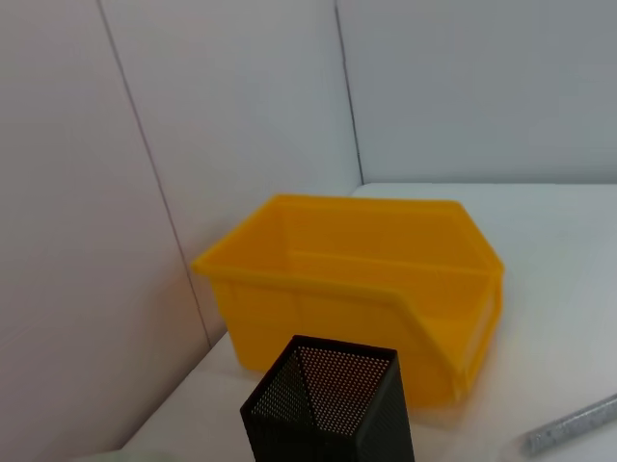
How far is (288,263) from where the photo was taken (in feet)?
1.934

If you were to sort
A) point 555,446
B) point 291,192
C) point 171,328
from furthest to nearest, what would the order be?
point 291,192
point 171,328
point 555,446

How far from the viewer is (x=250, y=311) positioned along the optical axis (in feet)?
1.577

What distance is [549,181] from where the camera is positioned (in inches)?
30.96

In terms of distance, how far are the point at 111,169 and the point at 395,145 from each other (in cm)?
48.7

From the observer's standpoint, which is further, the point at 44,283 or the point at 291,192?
the point at 291,192

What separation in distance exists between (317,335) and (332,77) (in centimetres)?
44.8

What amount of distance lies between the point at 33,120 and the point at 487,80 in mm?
562

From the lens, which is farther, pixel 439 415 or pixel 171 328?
pixel 171 328

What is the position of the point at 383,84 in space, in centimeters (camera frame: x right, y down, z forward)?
(11.2, -20.7, 81.6)

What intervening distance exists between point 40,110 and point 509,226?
1.662 feet

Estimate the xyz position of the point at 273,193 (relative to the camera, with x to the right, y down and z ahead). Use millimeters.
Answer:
(-33, -46, 678)

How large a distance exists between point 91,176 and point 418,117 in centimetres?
50.4

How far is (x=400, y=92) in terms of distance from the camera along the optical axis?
81.1 centimetres

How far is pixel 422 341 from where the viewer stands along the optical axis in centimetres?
39.9

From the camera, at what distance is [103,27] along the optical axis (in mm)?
453

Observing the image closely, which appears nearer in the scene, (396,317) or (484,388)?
(396,317)

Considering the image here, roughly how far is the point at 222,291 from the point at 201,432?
11.5cm

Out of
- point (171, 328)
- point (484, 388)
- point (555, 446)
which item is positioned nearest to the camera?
point (555, 446)

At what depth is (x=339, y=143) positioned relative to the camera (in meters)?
0.827

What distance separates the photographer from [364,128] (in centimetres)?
85.9

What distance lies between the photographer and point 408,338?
15.98 inches

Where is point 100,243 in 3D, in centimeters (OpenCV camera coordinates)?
(-15.7, 0.8, 45.9)
